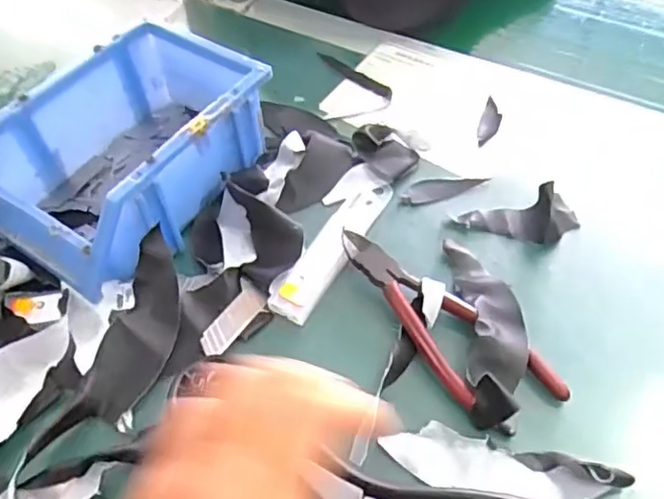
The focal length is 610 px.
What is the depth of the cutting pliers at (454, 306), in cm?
35.7
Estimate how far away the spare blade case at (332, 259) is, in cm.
39.8
